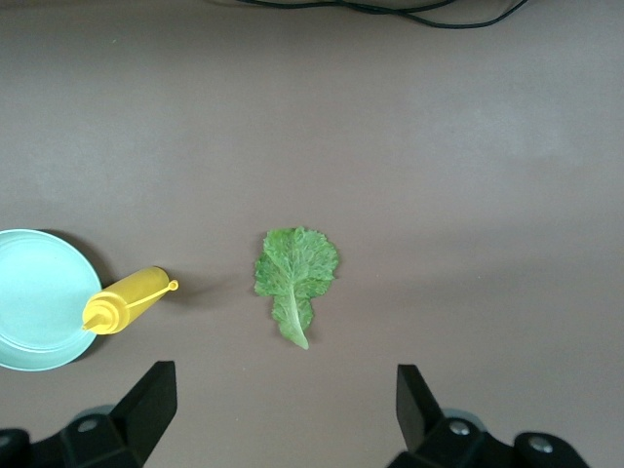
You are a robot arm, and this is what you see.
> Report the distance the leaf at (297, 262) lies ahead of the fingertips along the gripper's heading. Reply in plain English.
The forward offset of the leaf at (297, 262) from the gripper's fingertips along the tool axis is 369 millimetres.
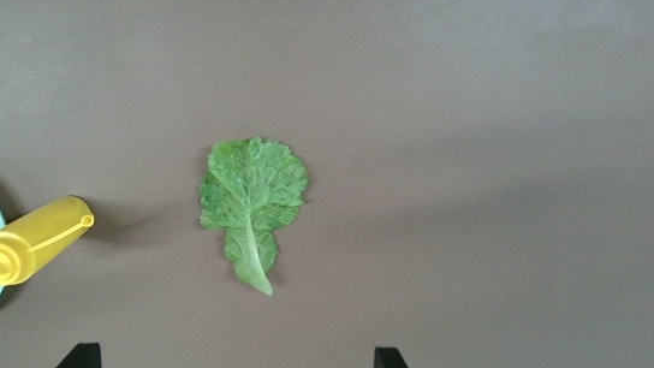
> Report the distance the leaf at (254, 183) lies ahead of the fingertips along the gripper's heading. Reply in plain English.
The forward offset of the leaf at (254, 183) from the gripper's fingertips along the tool axis is 342 millimetres.
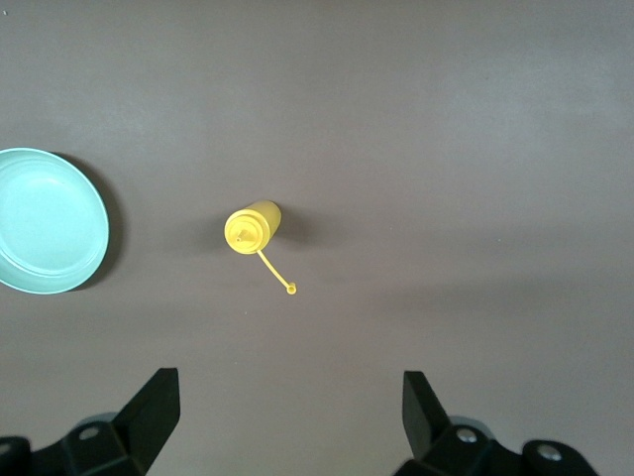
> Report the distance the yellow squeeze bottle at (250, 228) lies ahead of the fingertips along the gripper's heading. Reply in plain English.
The forward offset of the yellow squeeze bottle at (250, 228) from the gripper's fingertips along the tool axis is 233 millimetres.
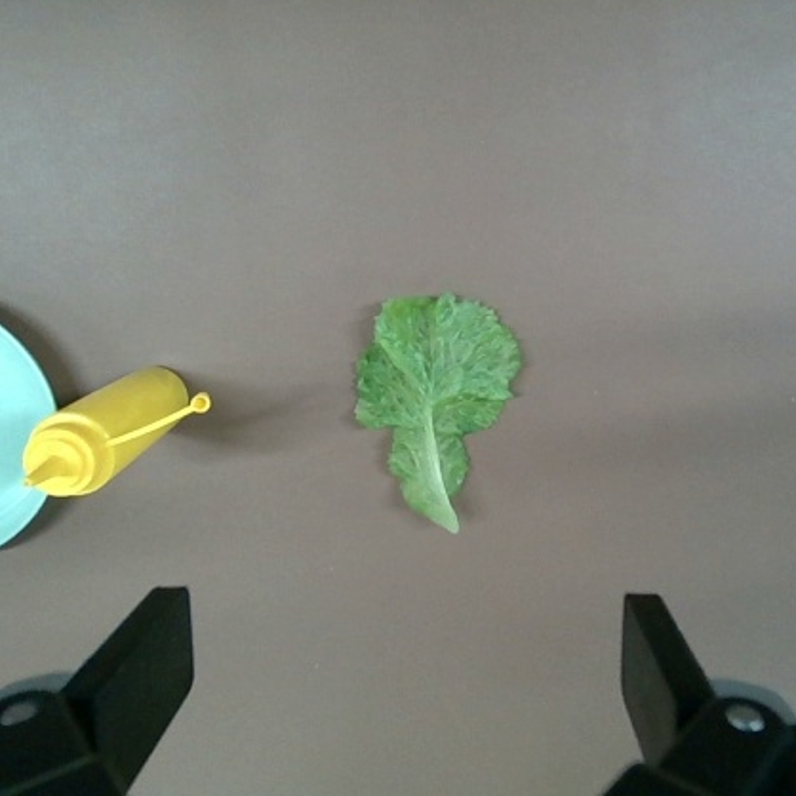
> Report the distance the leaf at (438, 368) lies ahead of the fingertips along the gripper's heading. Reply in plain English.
The forward offset of the leaf at (438, 368) from the gripper's fingertips along the tool axis is 369 millimetres.
